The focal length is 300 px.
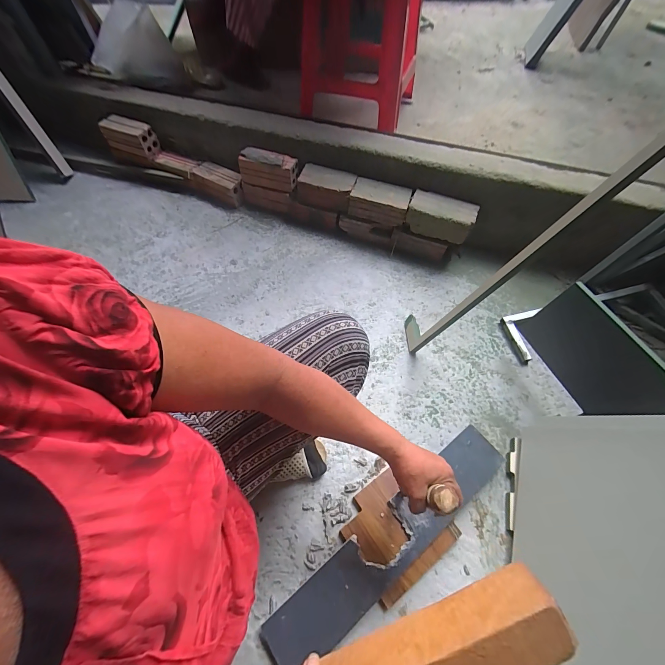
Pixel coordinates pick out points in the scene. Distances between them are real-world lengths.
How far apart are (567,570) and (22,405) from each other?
75.0cm

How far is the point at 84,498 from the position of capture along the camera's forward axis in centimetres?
15.6

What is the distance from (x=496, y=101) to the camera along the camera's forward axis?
3.710ft

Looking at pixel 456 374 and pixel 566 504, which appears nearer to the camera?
pixel 566 504

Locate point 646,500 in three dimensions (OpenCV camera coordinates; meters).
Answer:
(0.494, 0.264, 0.473)

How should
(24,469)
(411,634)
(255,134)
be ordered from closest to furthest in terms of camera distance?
(24,469), (411,634), (255,134)

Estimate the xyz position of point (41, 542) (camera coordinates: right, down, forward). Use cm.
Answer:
(-13.3, 9.6, 13.7)

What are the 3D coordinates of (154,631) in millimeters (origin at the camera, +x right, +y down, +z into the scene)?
(-103, 174, 174)

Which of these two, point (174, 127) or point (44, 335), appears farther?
point (174, 127)

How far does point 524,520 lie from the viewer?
0.58m

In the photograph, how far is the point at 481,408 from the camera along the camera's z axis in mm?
714

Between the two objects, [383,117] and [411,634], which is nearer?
[411,634]

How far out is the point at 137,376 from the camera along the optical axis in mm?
178

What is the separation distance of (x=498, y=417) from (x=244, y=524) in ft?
2.00

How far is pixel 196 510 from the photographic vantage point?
8.01 inches

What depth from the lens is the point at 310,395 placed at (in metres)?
0.33

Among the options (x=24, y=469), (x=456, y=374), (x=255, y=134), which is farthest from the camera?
(x=255, y=134)

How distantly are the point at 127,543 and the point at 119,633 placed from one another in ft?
0.14

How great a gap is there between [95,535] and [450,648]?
0.950 ft

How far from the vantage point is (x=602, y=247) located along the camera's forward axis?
0.84 meters

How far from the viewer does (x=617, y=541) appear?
483 millimetres

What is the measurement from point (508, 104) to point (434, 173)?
609 millimetres

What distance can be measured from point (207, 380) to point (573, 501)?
2.187 feet
